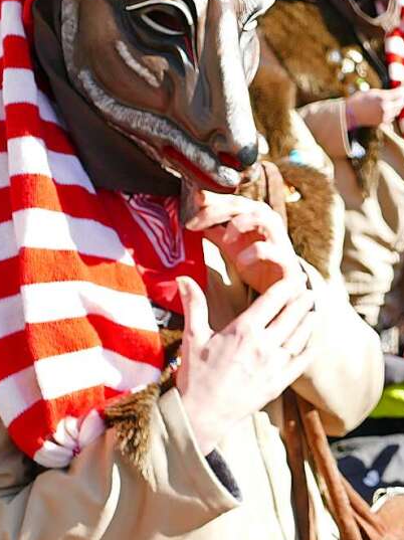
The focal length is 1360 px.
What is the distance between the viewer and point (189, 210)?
1.65 meters

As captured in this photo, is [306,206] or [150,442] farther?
[306,206]

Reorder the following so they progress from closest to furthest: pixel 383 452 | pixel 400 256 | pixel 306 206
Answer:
pixel 306 206
pixel 383 452
pixel 400 256

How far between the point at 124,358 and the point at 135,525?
0.20m

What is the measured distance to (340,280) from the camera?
1.98 metres

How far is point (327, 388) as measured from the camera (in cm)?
177

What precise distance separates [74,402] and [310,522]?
408 millimetres

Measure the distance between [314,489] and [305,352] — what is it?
254mm

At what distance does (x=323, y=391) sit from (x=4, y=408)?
0.45 m

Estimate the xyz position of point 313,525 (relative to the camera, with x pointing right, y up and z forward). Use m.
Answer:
(0.14, -0.33, 1.76)

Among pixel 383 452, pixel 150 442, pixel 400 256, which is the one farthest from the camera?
pixel 400 256

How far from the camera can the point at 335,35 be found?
349cm

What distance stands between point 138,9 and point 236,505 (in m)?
0.57

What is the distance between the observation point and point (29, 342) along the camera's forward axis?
1498mm

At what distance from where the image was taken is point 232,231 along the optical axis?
5.51ft

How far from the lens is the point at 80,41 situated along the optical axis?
5.21 feet

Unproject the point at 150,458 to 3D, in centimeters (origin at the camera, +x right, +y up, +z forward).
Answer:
(-6, -20, 148)

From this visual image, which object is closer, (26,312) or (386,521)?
(26,312)

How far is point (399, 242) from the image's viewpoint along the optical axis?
3394 millimetres

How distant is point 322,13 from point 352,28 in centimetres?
9

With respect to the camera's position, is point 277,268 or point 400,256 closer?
point 277,268

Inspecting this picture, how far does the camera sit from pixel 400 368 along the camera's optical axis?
258cm

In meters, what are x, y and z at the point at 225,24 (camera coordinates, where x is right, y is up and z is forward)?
(0.03, 0.28, 1.56)
